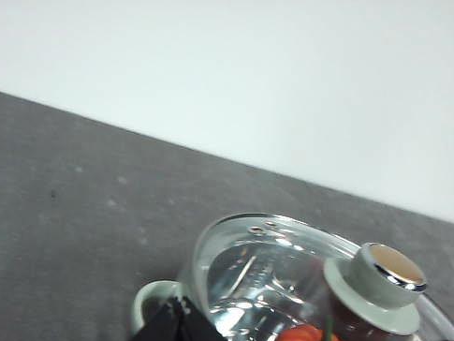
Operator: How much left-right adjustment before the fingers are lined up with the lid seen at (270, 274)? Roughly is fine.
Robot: Best guess: 8 cm right.
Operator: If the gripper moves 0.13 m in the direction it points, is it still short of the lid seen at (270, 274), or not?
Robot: Yes.
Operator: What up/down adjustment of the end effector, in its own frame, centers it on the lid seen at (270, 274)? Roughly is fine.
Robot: It's 11 cm down in the gripper's frame.
